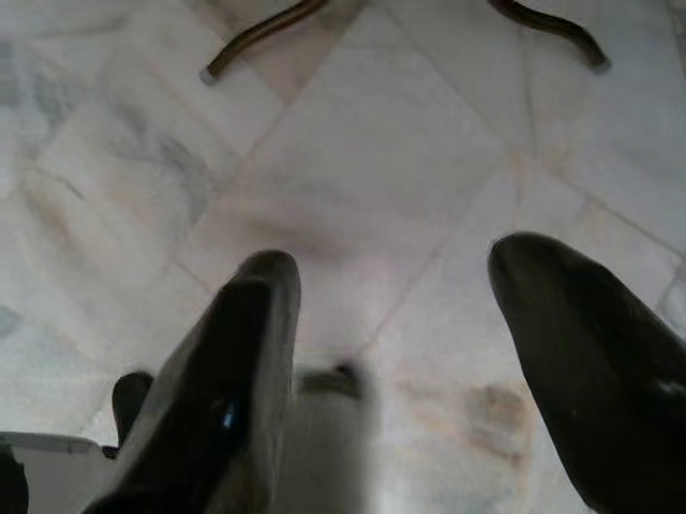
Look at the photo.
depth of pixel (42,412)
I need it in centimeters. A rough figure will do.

The camera is 63 cm from pixel (42,412).

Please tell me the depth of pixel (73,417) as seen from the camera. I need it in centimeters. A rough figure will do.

63 cm.

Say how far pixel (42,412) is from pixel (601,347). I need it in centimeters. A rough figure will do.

Approximately 78 cm.

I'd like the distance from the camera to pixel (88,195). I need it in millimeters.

The camera is 679 mm from pixel (88,195).

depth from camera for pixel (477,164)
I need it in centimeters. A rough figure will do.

Looks like 68 cm.

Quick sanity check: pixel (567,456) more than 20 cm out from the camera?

No.

